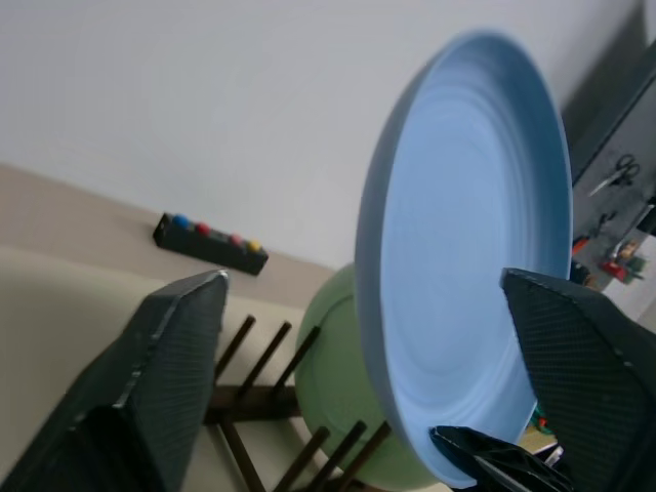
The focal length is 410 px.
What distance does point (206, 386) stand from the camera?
0.288ft

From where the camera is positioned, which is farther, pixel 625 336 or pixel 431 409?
pixel 431 409

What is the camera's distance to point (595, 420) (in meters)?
0.07

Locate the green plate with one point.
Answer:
[338,401]

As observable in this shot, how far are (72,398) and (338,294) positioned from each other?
0.584 feet

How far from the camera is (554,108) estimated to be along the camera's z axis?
219mm

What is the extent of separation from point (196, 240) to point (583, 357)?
17.10 inches

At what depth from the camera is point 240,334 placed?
299 mm

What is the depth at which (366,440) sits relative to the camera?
215mm

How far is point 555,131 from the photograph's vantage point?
0.750 feet

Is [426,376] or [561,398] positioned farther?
[426,376]

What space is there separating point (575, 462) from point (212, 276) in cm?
8.3

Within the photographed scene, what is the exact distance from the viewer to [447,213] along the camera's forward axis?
0.20 m

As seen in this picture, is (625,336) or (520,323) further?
(520,323)

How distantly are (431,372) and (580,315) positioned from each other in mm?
141

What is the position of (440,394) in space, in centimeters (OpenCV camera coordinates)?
(5.8, 7.4, 20.6)

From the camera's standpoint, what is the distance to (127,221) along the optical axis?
17.76 inches

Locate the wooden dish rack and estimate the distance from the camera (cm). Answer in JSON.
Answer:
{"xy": [257, 394], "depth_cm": 29.7}

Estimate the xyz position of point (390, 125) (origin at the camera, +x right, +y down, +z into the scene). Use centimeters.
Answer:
(2.0, -4.0, 13.1)
